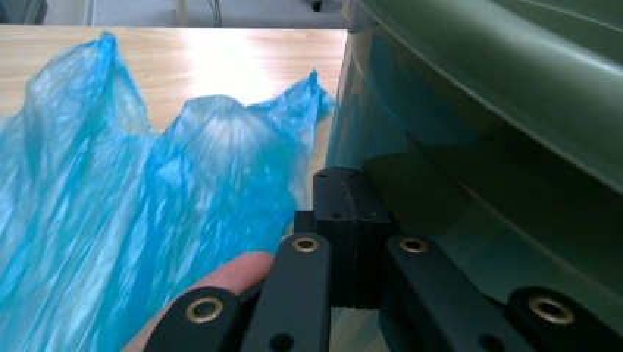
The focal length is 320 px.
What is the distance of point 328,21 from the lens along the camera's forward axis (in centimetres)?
224.5

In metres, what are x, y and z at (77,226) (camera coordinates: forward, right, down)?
(0.221, -0.163, 0.035)

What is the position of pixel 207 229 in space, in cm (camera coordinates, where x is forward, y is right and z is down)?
(23.8, -7.7, 4.0)

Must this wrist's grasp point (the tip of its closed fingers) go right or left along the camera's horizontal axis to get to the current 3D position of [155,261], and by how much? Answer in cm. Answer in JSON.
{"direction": "left", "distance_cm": 11.5}

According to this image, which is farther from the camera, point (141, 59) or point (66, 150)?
point (141, 59)

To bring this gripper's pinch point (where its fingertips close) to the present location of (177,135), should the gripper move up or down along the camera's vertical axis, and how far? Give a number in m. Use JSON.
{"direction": "up", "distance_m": 0.045}

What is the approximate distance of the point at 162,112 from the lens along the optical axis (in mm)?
316

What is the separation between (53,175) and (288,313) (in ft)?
0.893

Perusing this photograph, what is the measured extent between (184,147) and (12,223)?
0.129 meters

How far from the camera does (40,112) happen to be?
0.939ft

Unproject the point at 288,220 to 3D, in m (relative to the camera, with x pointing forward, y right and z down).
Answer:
(0.255, -0.018, 0.036)

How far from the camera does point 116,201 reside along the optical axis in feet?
0.784

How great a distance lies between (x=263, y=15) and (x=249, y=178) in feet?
7.027

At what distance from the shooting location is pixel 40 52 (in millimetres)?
347

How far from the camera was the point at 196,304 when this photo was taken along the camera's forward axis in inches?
2.39

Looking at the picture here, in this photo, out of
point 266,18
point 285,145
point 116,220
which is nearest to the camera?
point 116,220

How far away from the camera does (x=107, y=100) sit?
12.27 inches

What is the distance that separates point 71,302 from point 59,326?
0.013 meters

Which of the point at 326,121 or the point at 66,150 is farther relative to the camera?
the point at 326,121

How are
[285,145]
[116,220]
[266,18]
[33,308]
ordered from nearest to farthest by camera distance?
[33,308], [116,220], [285,145], [266,18]

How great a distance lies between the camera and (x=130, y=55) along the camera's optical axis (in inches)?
14.69

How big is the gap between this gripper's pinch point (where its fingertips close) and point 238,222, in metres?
0.151

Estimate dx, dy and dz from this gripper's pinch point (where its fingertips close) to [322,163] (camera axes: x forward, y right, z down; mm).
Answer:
(194, 1, -19)

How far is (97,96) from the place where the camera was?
0.312 m

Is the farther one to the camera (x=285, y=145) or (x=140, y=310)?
(x=285, y=145)

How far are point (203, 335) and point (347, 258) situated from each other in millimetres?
40

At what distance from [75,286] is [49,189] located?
87mm
